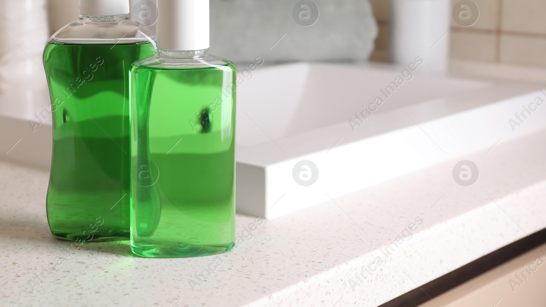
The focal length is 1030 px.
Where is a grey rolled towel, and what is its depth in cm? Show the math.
Location: (282, 31)
Opposite edges: (210, 27), (376, 23)
Size in pixels = √((376 - 210)² + (27 - 23)²) = 166 px
Physical size ≈ 19.8 cm
Depth = focal length × physical size / size in pixels = 1030 × 19.8 / 166 = 122.9 cm
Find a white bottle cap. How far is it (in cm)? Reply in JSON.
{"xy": [183, 19], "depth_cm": 72.7}
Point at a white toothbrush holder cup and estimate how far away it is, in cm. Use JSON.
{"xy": [420, 30], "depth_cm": 123.2}
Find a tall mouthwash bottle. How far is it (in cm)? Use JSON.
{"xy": [94, 106], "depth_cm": 76.5}
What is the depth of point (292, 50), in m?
1.229
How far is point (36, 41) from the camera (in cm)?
113.4
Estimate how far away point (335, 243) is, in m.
0.779
